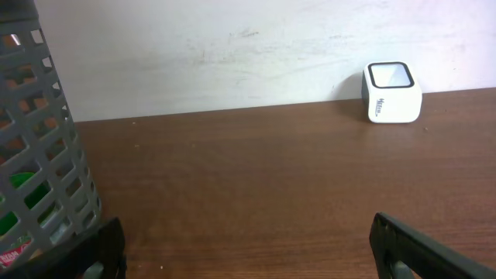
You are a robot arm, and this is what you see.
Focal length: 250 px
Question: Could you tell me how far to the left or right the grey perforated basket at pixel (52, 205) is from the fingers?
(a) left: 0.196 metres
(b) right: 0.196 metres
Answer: a

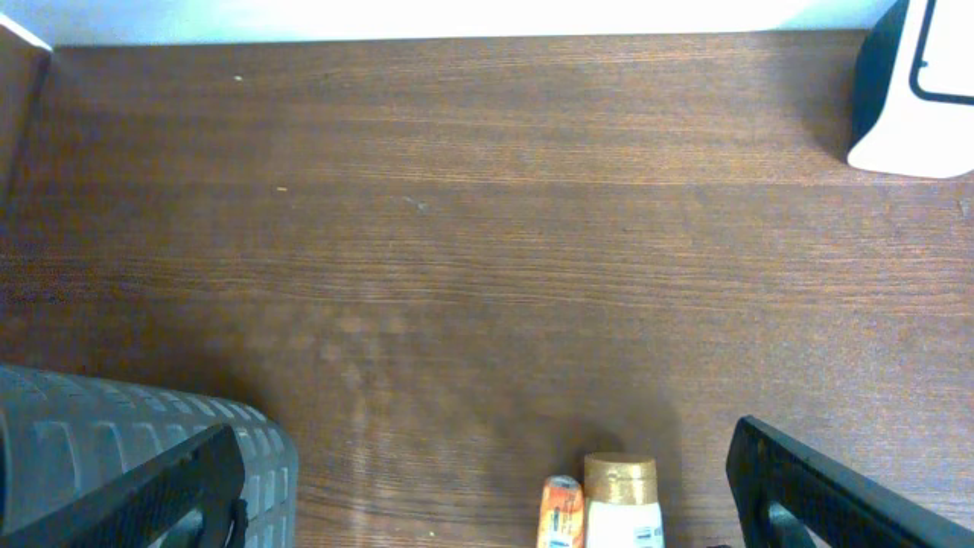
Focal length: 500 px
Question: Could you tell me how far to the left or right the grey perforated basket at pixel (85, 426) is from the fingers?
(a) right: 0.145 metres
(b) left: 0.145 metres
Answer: b

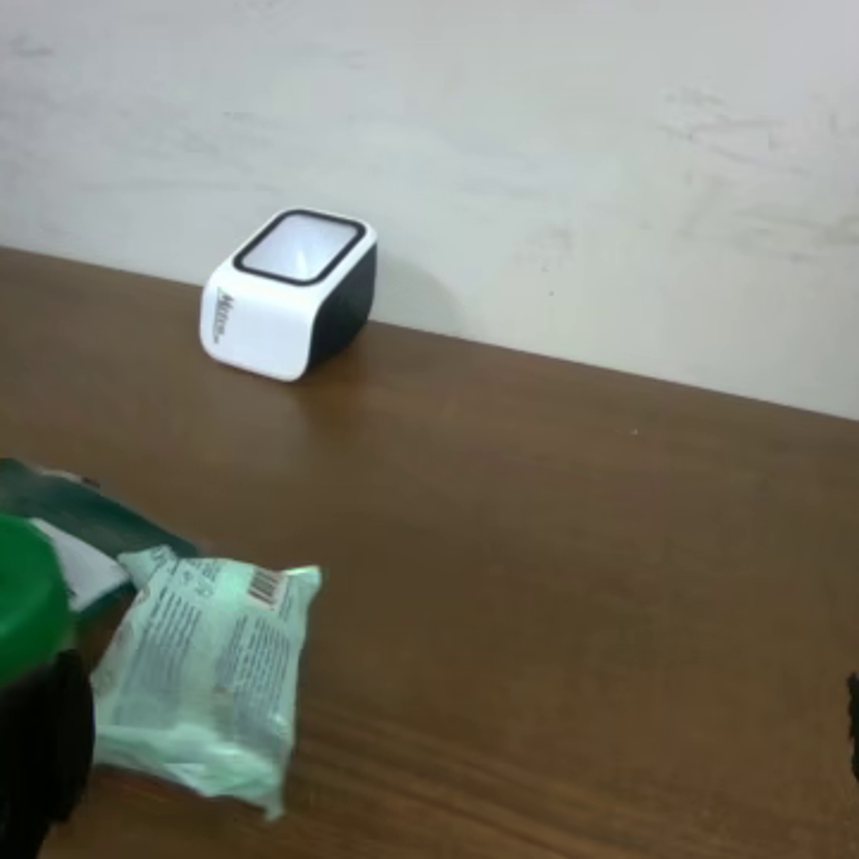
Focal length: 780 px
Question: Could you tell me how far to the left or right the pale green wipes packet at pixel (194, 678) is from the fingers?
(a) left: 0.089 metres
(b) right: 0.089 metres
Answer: a

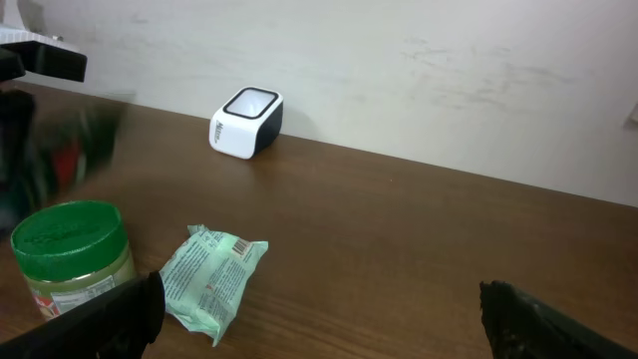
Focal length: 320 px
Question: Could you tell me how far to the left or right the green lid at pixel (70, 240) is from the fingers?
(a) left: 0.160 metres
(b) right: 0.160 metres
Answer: a

